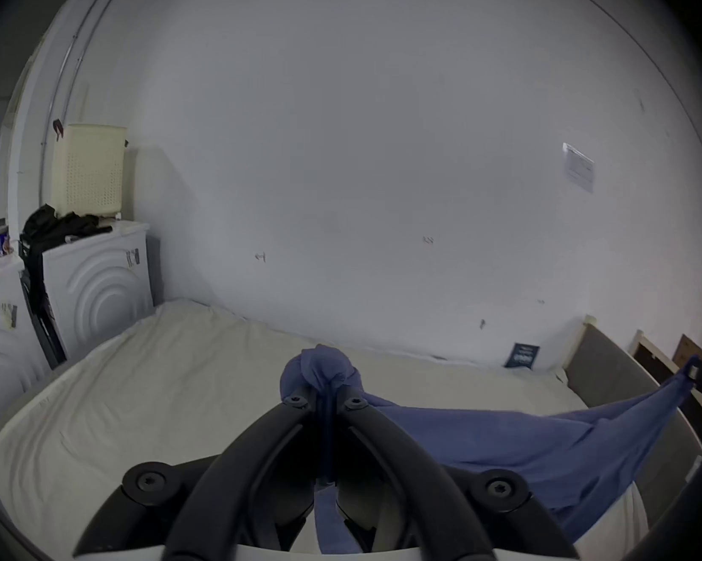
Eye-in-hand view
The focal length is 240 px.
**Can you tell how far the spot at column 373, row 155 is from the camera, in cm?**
80.0 cm

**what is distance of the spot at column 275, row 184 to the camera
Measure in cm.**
86.7 cm

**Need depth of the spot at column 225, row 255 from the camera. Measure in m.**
0.979 m

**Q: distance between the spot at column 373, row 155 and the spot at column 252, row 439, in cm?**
90.1 cm

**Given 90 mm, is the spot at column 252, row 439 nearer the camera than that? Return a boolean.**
True

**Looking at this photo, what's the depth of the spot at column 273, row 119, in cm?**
78.1 cm

